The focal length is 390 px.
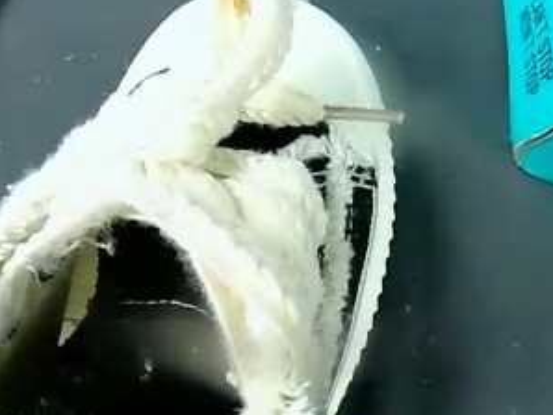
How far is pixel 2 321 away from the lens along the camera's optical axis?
0.076 metres

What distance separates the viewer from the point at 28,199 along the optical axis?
0.255 ft

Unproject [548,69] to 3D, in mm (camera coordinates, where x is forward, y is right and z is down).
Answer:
(113, 97, -57)

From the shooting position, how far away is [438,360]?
12.7cm

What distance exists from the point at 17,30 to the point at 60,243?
190 mm

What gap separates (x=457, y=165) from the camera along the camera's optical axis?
0.468ft

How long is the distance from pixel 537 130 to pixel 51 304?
16.6cm

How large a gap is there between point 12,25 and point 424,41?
231 millimetres

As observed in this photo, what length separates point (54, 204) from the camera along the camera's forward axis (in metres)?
0.077

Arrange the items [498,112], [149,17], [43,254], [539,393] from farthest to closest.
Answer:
[149,17] > [498,112] > [539,393] > [43,254]

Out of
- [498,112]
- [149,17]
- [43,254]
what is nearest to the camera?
[43,254]

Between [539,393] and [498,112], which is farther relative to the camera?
[498,112]

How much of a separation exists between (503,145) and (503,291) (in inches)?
2.39

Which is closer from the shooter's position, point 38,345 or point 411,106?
point 38,345

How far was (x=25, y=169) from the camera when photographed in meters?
0.158

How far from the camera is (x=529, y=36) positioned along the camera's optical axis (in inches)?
5.07

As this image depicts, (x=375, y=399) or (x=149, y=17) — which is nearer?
(x=375, y=399)

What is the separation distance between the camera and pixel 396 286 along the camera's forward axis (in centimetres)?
13.5

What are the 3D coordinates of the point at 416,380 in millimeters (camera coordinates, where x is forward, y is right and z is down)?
(126, 51, 62)

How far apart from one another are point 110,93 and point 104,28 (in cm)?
4.3

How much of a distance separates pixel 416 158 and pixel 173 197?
0.104 meters

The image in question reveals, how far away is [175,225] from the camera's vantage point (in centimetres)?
7.1

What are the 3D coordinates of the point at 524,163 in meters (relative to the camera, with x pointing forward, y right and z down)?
(0.137, 0.099, -0.022)
